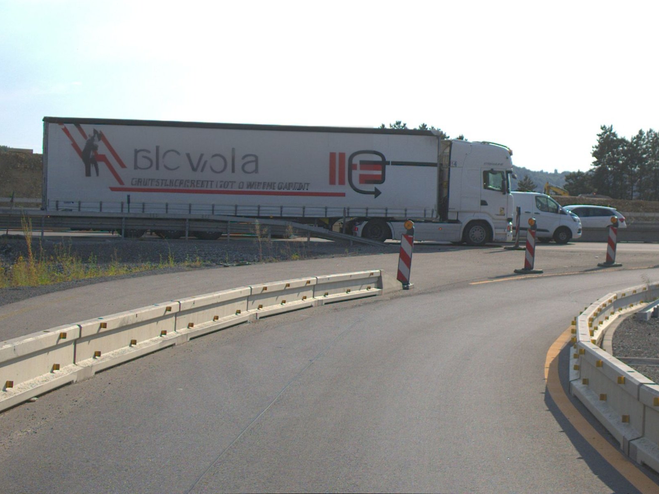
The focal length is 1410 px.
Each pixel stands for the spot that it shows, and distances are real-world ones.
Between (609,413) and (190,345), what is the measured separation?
687cm

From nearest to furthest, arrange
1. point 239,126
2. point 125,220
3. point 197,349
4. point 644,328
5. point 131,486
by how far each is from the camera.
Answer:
point 131,486 < point 197,349 < point 644,328 < point 125,220 < point 239,126

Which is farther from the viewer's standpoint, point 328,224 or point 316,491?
point 328,224

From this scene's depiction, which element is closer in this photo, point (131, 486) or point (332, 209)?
point (131, 486)

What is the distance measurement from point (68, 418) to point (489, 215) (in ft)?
132

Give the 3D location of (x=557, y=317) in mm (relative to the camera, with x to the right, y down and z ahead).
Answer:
(4064, 1255, 25206)

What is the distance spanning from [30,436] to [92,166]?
38.0 meters

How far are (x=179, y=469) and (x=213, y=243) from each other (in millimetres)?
34825

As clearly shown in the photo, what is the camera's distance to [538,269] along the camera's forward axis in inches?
1506

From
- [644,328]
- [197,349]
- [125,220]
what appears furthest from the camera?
[125,220]

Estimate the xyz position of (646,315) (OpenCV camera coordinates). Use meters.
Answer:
(5.87, 1.25, 26.16)

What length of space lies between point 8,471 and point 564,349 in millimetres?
11672

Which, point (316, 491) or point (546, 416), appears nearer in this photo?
point (316, 491)

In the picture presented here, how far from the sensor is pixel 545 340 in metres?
20.4

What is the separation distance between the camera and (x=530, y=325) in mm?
22940

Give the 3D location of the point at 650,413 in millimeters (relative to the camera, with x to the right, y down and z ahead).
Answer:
(2201, 1133, 9702)

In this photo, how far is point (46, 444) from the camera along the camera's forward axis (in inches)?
372

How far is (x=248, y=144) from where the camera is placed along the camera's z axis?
4810 cm

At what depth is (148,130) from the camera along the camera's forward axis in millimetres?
47432

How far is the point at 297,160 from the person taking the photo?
48.5 m

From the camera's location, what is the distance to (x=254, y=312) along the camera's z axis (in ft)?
66.0

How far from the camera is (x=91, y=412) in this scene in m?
11.1

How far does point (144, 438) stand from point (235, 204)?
1516 inches
